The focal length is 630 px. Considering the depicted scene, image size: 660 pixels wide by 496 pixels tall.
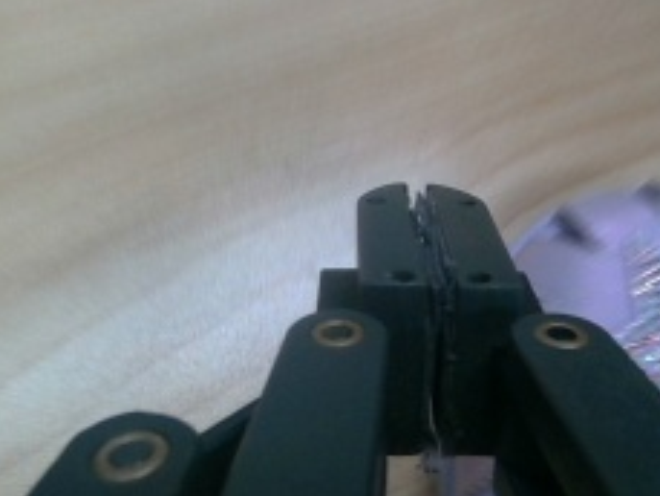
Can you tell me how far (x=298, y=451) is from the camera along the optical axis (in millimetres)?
58

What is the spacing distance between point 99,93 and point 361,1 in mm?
78

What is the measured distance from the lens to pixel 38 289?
150 millimetres

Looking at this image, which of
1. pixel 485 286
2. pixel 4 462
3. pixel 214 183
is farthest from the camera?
pixel 214 183

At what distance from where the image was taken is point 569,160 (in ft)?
0.553

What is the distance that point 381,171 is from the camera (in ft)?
0.540

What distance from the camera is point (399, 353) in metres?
0.082

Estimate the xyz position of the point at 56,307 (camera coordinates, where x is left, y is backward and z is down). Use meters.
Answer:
(0.063, -0.149, 0.014)

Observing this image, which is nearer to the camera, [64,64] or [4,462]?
[4,462]

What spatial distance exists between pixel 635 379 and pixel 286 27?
0.143 m

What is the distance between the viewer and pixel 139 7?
17.7 cm

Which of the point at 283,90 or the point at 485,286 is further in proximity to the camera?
the point at 283,90

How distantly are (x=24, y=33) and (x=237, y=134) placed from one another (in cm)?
6.4

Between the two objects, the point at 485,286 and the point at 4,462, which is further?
the point at 4,462

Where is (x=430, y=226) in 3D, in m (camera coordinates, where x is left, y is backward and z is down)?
(-0.016, -0.100, -0.003)

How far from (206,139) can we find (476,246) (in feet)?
0.315

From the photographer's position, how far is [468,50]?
0.586 feet

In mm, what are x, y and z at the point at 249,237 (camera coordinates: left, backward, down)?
(20, -157, -3)

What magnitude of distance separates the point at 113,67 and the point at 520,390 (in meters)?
0.142

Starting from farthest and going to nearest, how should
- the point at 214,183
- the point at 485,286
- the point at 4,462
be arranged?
the point at 214,183 > the point at 4,462 > the point at 485,286

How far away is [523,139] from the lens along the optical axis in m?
0.170

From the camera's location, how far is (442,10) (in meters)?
0.183

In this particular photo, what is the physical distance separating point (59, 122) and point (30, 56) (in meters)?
0.022
